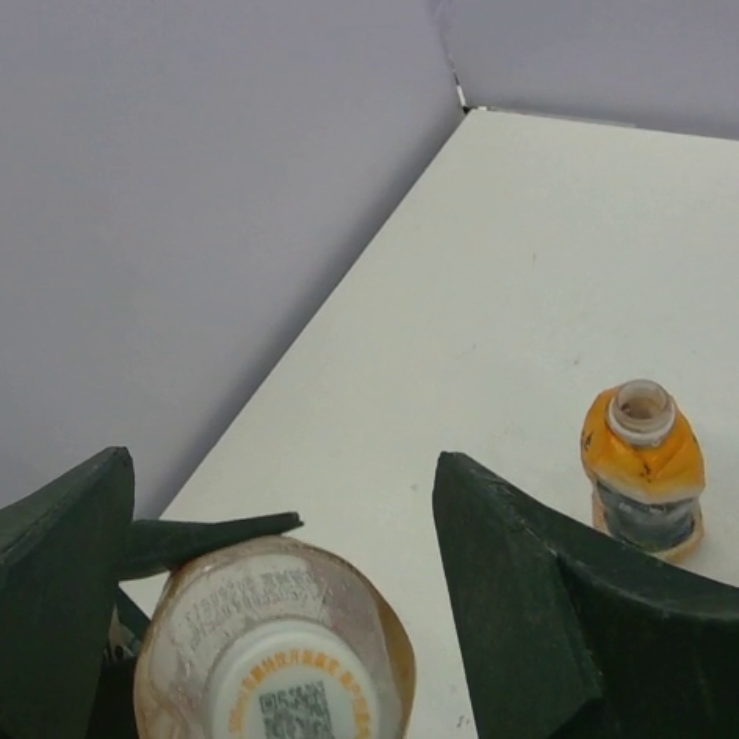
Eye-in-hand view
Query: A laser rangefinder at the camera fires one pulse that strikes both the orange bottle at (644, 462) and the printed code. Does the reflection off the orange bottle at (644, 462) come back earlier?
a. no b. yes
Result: a
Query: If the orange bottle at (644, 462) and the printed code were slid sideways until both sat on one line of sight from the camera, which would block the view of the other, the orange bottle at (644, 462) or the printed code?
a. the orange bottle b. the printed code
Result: b
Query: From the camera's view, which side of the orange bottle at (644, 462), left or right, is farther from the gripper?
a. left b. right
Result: b
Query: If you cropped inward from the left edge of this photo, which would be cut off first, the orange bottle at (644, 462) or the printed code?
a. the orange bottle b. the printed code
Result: b
